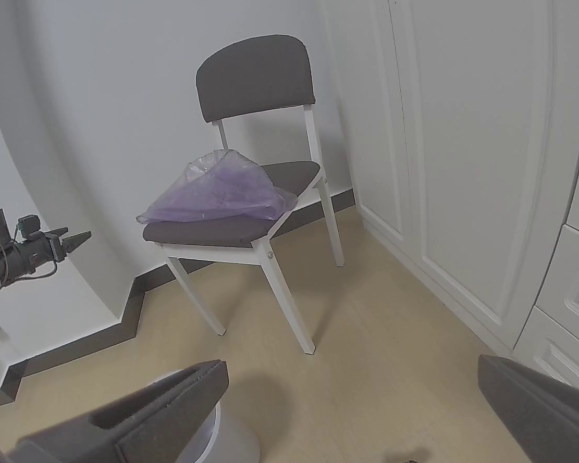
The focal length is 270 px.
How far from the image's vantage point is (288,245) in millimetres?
1225

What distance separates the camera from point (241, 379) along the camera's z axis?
73.4 cm

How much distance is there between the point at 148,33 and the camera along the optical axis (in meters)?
0.804

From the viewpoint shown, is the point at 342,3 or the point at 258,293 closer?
the point at 342,3

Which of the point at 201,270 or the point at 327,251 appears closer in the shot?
the point at 327,251

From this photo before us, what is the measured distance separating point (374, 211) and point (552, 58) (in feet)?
2.513

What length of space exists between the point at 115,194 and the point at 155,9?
27.89 inches

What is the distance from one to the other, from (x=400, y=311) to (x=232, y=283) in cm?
68.0

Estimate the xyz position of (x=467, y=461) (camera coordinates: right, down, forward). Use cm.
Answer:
(33.8, 48.5, 36.7)

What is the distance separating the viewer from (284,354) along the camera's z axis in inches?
30.06

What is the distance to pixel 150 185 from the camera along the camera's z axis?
1.058m

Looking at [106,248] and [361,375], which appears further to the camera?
[106,248]

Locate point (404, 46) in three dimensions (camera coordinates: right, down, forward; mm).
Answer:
(216, -377, 441)

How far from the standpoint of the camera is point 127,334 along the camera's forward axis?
990mm

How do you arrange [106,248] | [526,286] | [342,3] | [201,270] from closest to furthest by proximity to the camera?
[526,286] → [342,3] → [106,248] → [201,270]

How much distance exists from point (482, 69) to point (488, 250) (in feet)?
1.115

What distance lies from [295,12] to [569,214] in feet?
3.658

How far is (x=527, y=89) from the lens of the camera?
0.240m

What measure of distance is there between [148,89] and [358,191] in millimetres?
894

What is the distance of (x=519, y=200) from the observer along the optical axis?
0.325 m

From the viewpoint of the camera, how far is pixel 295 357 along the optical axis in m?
0.743

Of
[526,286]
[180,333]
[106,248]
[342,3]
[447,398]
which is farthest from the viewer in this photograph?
[106,248]

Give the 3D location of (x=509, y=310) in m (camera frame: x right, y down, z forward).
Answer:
(0.442, 0.167, 0.422)
